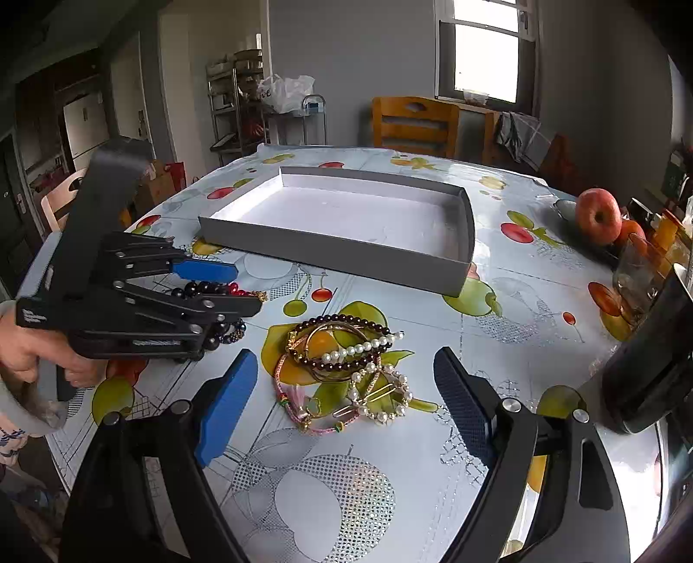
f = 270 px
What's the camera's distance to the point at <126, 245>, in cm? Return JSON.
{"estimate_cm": 15.4}
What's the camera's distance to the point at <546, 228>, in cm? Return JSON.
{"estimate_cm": 32.4}
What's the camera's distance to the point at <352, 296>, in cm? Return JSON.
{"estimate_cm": 22.7}
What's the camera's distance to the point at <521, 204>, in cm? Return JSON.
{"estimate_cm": 38.8}
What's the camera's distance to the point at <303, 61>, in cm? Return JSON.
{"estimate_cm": 107.9}
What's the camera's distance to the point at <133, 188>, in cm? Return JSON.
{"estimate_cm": 8.6}
